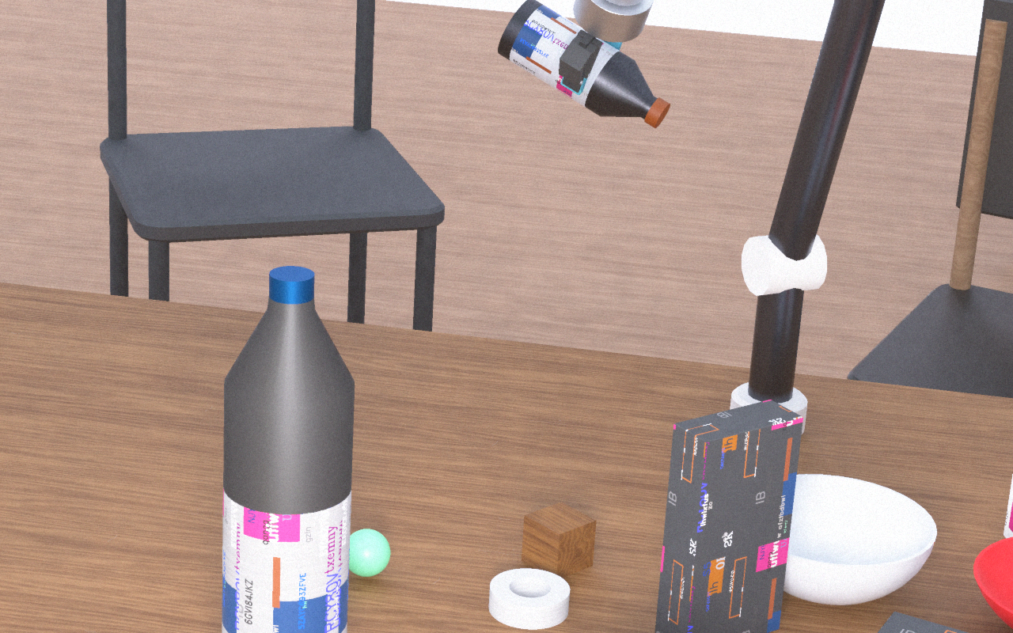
1. At what distance from the camera does the block at (x=559, y=540) appear?
a) 24.7 ft b) 2.7 ft c) 5.6 ft d) 11.8 ft
c
2. Depth estimate for the point at (x=514, y=66), please.
a) 18.4 ft b) 8.4 ft c) 87.8 ft d) 40.2 ft
a
3. Does the camera see the bottle at (x=608, y=77) from a shorter distance than the ball at (x=368, y=552)?
a) Yes b) No
b
4. Which object, the box at (x=729, y=521) or the point at (x=781, y=255), has more distance to the camera?
a) the box at (x=729, y=521) b) the point at (x=781, y=255)
b
5. Where along the depth axis is the point at (x=560, y=31), counting from the camera?
a) 7.5 ft b) 10.9 ft
a
6. Which is the more faraway one, the point at (x=431, y=180) or the point at (x=407, y=19)?
a) the point at (x=431, y=180) b) the point at (x=407, y=19)
b
7. Compute the depth of the point at (x=340, y=580) in camera coordinates.
a) 48.5 ft b) 5.0 ft c) 10.6 ft d) 22.7 ft
b
8. distance from the ball at (x=368, y=552) to the block at (x=559, y=540)?
a) 0.5 ft b) 2.2 ft c) 1.3 ft d) 0.8 ft
a
